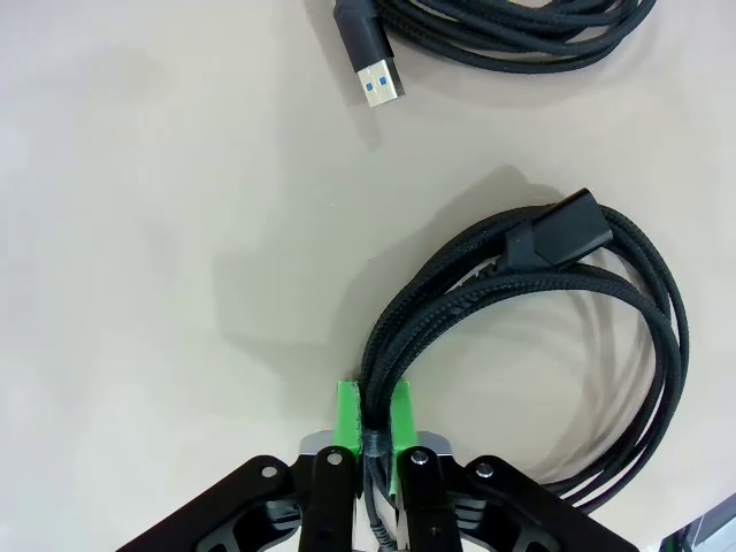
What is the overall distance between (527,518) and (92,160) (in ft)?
0.58

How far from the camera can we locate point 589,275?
123mm

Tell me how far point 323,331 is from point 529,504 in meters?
0.09

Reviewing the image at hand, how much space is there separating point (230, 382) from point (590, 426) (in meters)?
0.16

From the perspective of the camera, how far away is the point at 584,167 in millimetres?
127

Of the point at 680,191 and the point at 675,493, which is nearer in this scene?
the point at 680,191

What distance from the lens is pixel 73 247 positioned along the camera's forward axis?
0.452ft

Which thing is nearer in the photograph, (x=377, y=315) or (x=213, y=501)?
(x=213, y=501)

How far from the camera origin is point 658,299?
0.13m

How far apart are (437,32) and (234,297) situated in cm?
11.2

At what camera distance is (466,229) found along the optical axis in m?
0.13

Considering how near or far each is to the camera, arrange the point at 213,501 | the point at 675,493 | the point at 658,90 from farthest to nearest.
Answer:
the point at 675,493 → the point at 658,90 → the point at 213,501

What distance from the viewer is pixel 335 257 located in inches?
5.48

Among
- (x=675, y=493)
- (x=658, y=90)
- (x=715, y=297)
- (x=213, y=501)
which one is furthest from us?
(x=675, y=493)

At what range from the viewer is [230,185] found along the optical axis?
130mm

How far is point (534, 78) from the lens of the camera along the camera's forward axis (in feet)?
0.38

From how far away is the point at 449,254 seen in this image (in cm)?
13.0

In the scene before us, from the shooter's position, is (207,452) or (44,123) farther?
(207,452)

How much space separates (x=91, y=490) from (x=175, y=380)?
0.422 feet

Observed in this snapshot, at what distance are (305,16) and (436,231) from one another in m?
0.08

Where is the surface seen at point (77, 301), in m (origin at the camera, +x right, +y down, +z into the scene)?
(-0.125, 0.007, 0.146)

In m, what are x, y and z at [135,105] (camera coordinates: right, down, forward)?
(-0.082, -0.063, 0.120)

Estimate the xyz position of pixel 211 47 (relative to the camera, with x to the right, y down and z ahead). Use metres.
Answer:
(-0.052, -0.078, 0.114)
